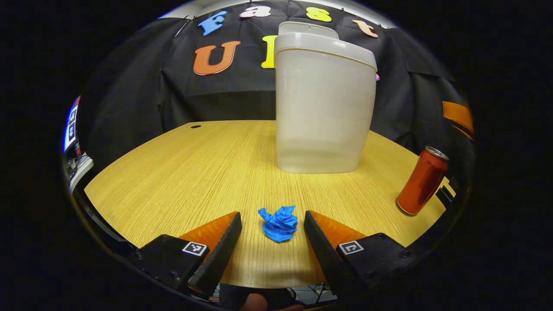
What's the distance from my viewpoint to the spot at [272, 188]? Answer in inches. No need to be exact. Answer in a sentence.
In camera coordinates, the spot at [272, 188] has a depth of 8 inches.

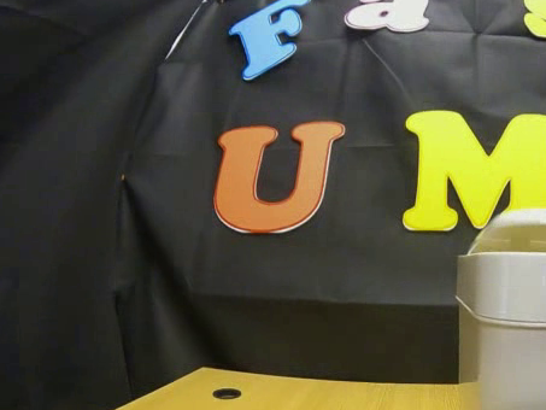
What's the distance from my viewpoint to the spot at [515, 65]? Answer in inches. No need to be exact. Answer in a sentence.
In camera coordinates, the spot at [515, 65] has a depth of 28 inches.

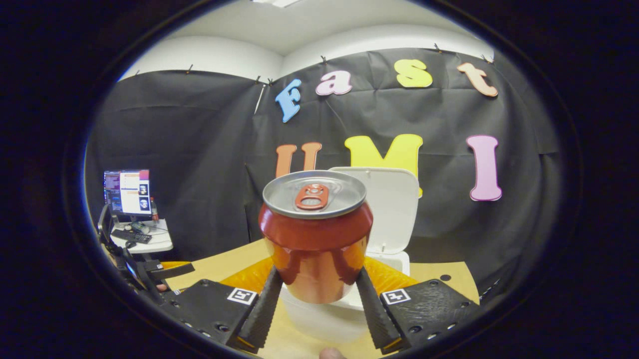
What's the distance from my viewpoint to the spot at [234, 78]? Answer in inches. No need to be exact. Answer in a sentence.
In camera coordinates, the spot at [234, 78] has a depth of 35 inches.

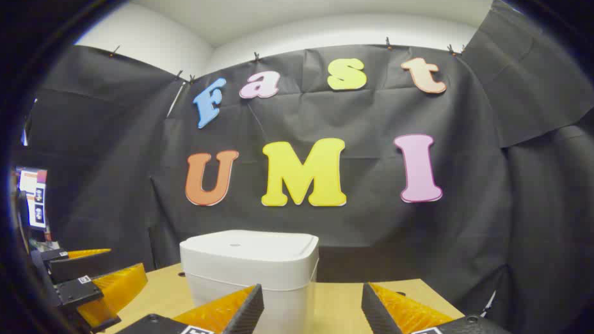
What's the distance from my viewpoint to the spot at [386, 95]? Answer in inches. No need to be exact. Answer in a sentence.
In camera coordinates, the spot at [386, 95] has a depth of 32 inches.

